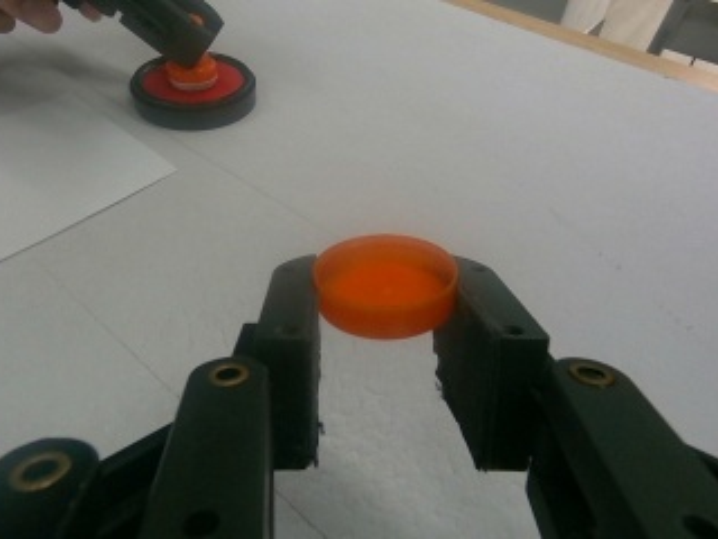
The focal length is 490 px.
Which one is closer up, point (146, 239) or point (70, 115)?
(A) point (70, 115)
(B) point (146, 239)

B

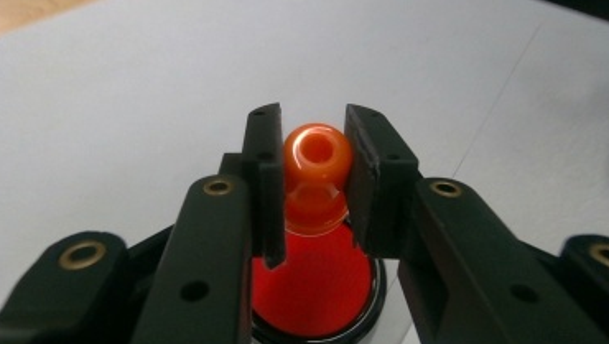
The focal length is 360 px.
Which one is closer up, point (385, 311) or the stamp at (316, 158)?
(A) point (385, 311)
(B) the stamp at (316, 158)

B

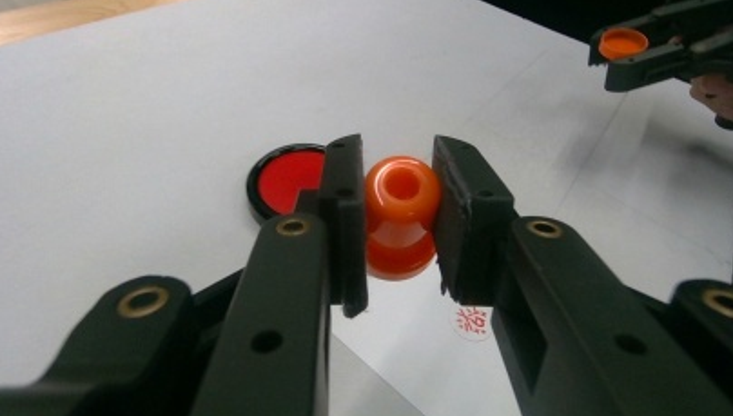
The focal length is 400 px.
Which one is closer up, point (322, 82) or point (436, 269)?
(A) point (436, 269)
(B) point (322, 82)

A

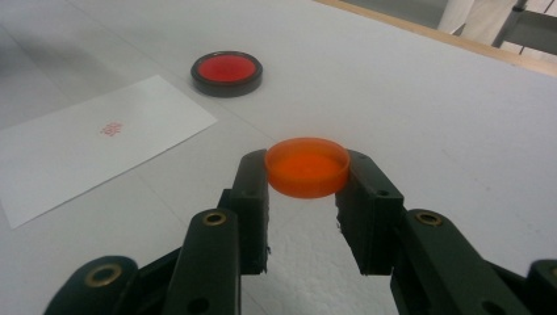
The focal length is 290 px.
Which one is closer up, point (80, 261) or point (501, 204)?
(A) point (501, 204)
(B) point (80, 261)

B

